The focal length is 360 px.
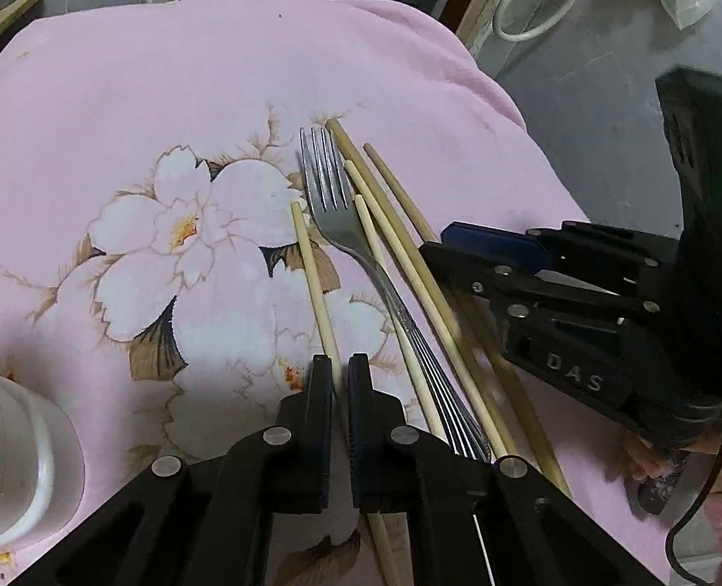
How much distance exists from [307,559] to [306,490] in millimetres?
51

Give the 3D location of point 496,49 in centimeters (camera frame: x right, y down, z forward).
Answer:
(36.6, -62.0, 71.1)

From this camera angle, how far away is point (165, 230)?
0.13 meters

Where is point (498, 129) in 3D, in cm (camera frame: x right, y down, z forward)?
(11.5, -13.0, 25.2)

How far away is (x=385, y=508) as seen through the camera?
0.223 ft

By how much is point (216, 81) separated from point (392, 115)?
119mm

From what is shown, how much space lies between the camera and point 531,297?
0.12 metres

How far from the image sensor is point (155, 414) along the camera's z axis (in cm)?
9.8

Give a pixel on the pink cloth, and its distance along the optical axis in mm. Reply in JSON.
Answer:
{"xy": [130, 89], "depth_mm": 157}

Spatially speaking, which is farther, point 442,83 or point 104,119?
point 442,83

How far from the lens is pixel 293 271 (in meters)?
0.14

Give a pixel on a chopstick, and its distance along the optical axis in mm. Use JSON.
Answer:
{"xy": [312, 279], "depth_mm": 143}

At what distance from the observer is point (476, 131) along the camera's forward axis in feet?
0.79

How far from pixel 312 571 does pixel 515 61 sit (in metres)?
1.03

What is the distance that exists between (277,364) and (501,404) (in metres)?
0.10

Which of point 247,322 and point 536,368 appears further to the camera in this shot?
point 247,322

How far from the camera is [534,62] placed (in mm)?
677

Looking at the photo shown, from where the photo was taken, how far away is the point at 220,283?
0.416 ft

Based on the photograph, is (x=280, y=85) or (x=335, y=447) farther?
(x=280, y=85)
